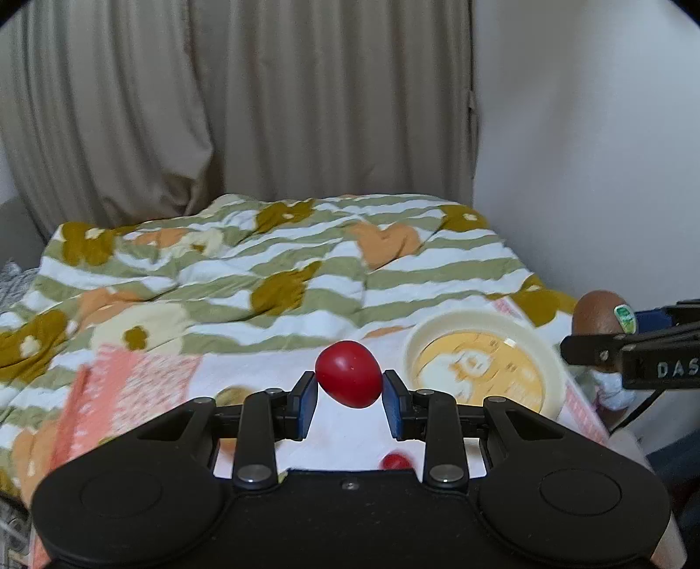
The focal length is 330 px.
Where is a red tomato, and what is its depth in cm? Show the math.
Pixel: (348, 372)
Edges: (325, 348), (376, 399)
Apparent size = √((376 − 325)² + (399 − 348)²) = 72 px
True size ≈ 3.4 cm
Depth = focal length × true size / apparent size = 330 × 3.4 / 72 = 15.6 cm
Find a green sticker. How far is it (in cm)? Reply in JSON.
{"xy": [625, 317], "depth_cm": 15.1}
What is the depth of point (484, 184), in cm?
123.5
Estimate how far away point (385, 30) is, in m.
0.945
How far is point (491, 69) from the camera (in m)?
0.931
